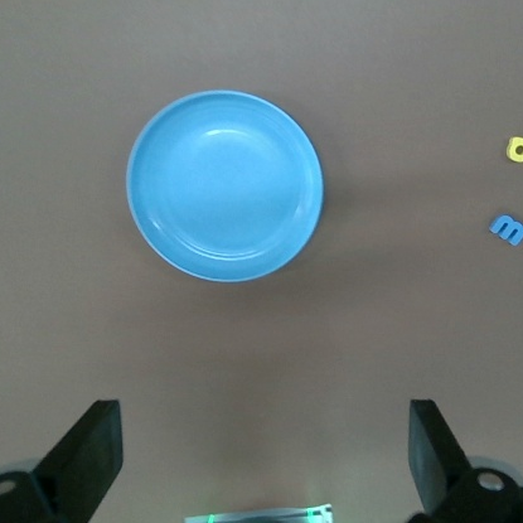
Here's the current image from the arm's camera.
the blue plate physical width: 19.8 centimeters
